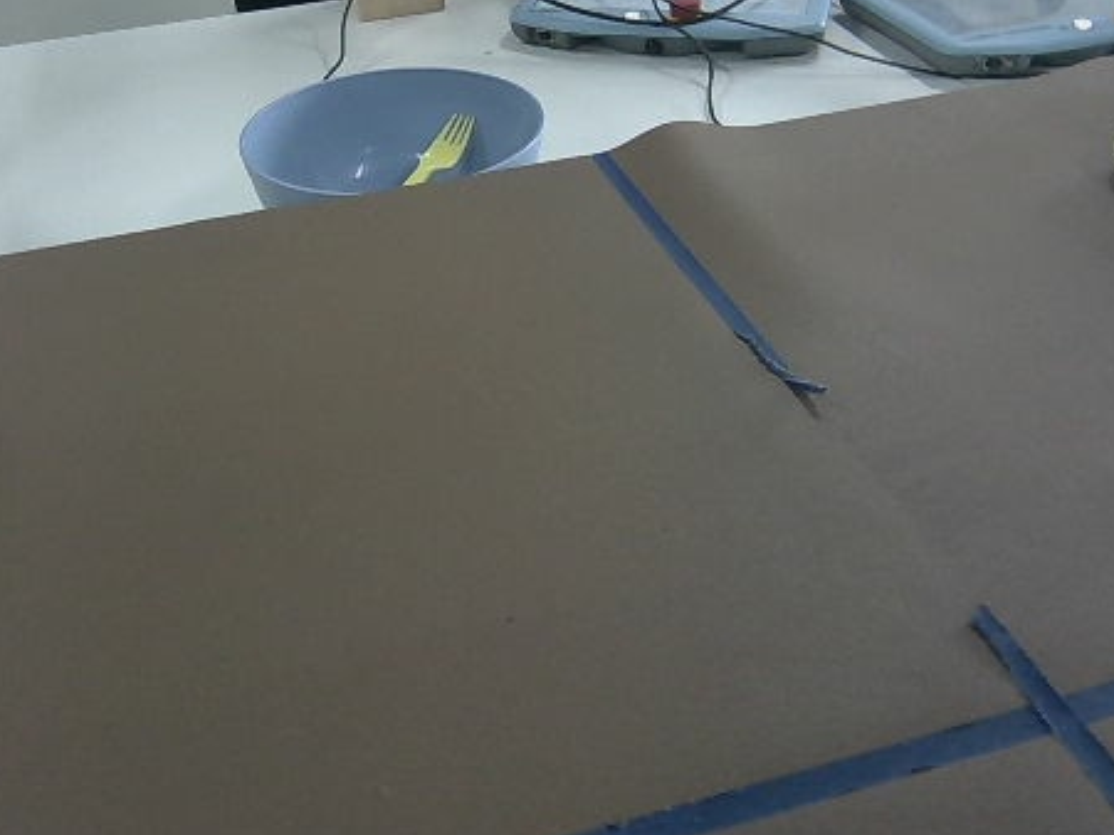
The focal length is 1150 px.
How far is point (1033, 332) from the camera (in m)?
0.490
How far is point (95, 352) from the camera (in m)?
0.528
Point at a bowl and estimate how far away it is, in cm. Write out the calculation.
Location: (339, 139)
Opposite edges: (240, 155), (537, 102)
Span in pixels = √((537 - 240)² + (155 - 102)²) = 302 px
Actual span ≈ 19.4 cm
Distance from the camera = focal length × actual span / span in pixels = 1150 × 19.4 / 302 = 73.9 cm
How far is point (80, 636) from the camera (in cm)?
38.3
